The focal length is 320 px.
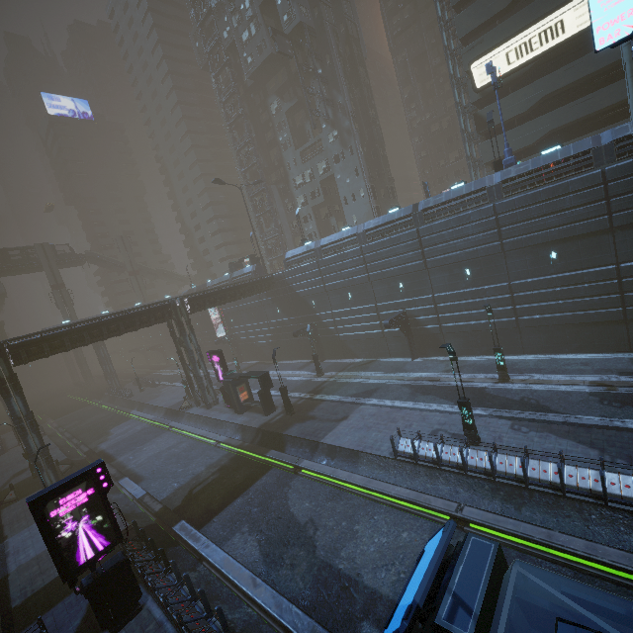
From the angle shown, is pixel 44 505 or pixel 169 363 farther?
pixel 169 363

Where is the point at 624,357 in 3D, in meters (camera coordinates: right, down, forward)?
(19.93, 2.65, 20.47)

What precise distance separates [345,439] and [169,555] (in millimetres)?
10972

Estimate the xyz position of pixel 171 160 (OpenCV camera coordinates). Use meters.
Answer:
(-33.79, -36.33, 73.81)

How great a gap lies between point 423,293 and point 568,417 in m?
14.9

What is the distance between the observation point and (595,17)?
9.87 m

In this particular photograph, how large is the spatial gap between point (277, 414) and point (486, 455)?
16904 mm

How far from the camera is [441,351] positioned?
29375mm

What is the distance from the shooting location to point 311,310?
38719 mm

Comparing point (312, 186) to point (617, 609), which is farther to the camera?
point (312, 186)

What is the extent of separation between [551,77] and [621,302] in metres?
21.4

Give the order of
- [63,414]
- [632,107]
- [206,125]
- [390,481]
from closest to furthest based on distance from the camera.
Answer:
[390,481] → [632,107] → [63,414] → [206,125]

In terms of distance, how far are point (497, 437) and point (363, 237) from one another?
2120 centimetres

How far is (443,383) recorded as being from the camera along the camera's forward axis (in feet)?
79.1

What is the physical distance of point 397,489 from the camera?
50.3ft

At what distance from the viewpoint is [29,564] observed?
1697cm

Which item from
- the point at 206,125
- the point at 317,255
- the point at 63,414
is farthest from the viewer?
the point at 206,125

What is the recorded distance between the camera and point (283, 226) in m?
55.1

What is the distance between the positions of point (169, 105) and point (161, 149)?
10414 millimetres

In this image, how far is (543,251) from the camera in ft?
73.3

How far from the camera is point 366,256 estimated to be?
31.4 meters

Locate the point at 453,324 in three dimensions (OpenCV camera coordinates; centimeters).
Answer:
(1200, 74, 2773)

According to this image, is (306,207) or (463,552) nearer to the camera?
(463,552)
